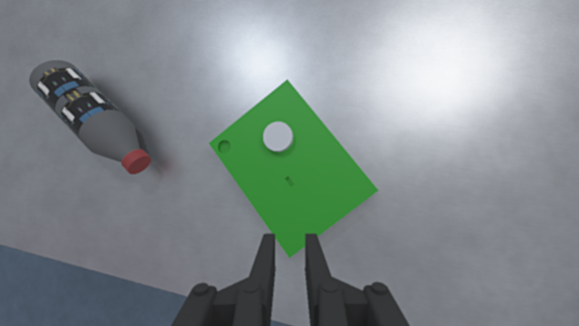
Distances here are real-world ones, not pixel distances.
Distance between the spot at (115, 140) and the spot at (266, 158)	18 centimetres
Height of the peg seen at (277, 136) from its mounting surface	1 centimetre
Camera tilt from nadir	12 deg
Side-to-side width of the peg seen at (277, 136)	3 centimetres
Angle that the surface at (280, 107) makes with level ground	0 deg
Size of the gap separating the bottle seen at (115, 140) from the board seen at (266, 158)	8 centimetres
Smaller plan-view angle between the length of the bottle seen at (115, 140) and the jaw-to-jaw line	42 deg
